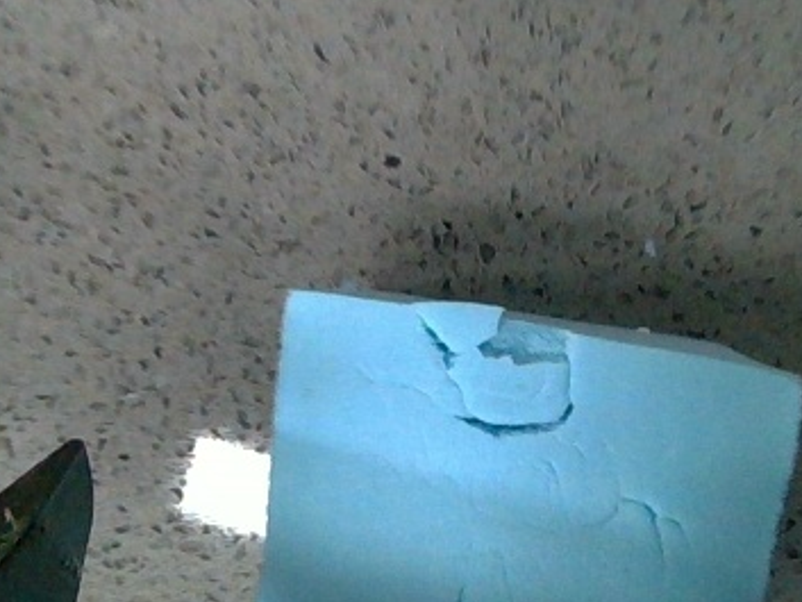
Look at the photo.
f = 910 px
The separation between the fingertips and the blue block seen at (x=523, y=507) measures 1.0 centimetres.
